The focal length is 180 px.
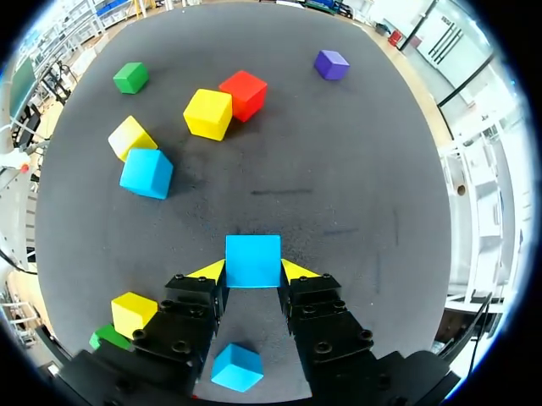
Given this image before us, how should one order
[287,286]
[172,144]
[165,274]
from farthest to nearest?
[172,144]
[165,274]
[287,286]

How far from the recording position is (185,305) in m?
0.06

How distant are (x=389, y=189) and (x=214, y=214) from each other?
177 millimetres

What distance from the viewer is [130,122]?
11.1 centimetres

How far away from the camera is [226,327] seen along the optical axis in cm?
11.4

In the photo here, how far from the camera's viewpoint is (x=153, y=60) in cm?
16.5

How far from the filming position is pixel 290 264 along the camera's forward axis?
0.09 metres

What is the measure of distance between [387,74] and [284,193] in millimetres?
327

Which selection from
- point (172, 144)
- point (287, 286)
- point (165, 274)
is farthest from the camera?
point (172, 144)

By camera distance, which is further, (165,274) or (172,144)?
(172,144)

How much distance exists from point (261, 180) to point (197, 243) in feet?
0.23

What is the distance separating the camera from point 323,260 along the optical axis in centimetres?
13.4

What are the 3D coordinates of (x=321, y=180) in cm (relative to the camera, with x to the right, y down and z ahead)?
(5.4, -1.4, 14.8)

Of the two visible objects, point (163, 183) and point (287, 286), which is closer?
point (287, 286)

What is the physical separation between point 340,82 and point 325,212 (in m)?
0.18

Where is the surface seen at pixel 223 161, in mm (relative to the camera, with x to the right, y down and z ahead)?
(-29, -29, 143)

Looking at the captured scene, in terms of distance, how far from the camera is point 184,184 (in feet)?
0.45

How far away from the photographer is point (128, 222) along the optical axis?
4.85 inches

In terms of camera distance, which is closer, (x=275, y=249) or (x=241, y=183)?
(x=275, y=249)

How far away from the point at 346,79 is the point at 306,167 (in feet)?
0.53

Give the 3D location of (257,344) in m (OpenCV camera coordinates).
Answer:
(-0.001, 0.125, 0.113)

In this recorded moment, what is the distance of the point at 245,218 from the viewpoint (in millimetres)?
135

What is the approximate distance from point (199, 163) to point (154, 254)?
0.08 metres
